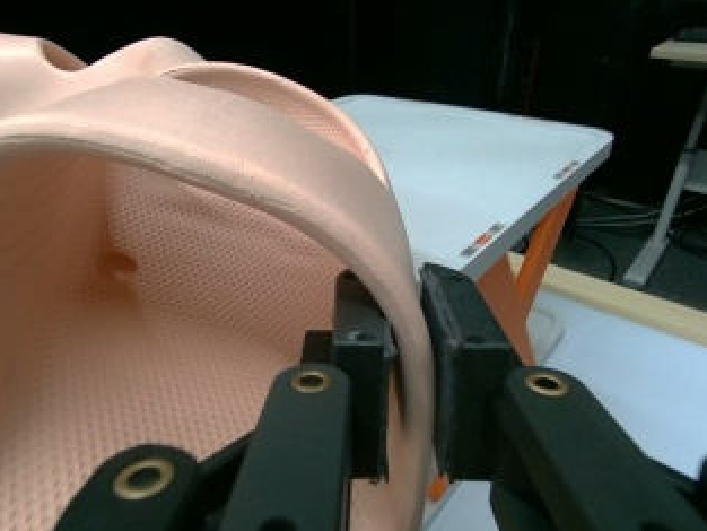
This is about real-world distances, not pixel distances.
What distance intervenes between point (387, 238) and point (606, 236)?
2168 mm

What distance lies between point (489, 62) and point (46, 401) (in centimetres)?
176.0

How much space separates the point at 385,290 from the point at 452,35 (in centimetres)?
164.9

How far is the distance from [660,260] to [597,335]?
1.681 m

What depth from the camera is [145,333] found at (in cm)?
16.6

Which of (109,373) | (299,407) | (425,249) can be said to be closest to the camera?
(299,407)

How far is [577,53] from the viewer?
61.60 inches

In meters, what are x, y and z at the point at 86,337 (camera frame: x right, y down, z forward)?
(-0.084, 0.023, 0.153)

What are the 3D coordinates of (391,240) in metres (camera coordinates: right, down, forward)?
(0.007, -0.005, 0.092)

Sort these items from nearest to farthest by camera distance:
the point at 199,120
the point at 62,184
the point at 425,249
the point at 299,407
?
the point at 299,407 < the point at 199,120 < the point at 62,184 < the point at 425,249

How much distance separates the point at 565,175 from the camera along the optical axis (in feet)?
0.915

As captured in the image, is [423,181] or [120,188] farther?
[423,181]

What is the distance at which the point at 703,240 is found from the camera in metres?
1.942

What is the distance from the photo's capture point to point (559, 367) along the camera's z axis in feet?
1.296

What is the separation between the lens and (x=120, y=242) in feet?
0.549

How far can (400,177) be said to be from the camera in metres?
0.286

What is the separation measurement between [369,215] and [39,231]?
0.290 ft

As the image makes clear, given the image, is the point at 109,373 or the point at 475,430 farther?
the point at 109,373

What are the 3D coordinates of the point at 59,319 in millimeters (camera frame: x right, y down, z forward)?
(-88, 16, 145)

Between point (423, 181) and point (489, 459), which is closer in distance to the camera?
point (489, 459)

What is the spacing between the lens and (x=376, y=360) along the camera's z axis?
7.5 centimetres

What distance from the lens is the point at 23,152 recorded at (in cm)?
8.0

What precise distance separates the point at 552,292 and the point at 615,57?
4.064 feet
